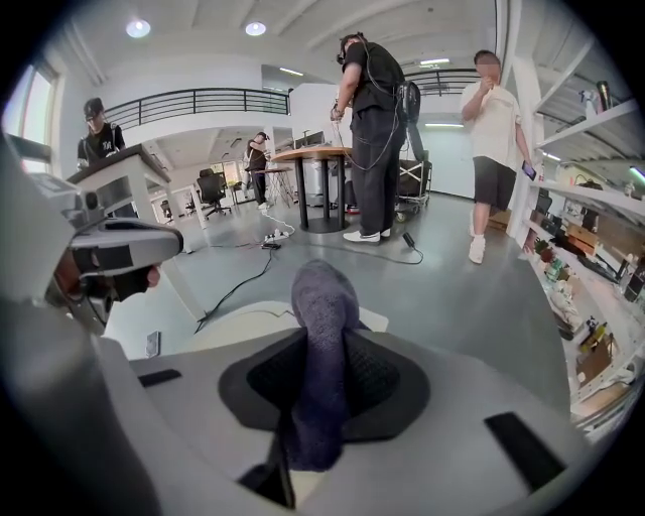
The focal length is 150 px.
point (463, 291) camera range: 65.9 centimetres
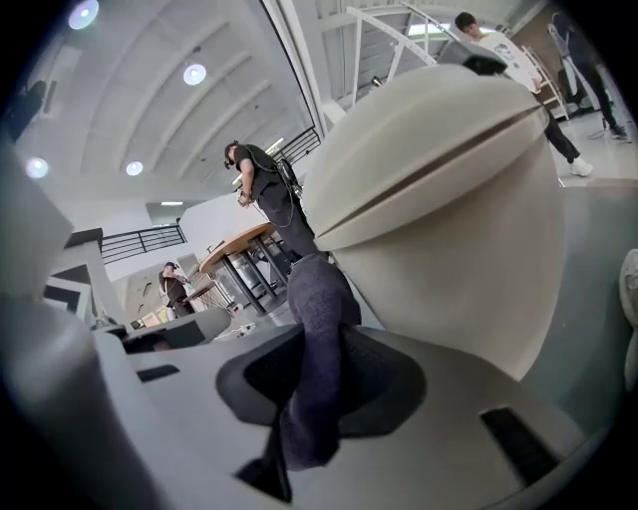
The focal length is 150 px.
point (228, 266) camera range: 136.5 centimetres
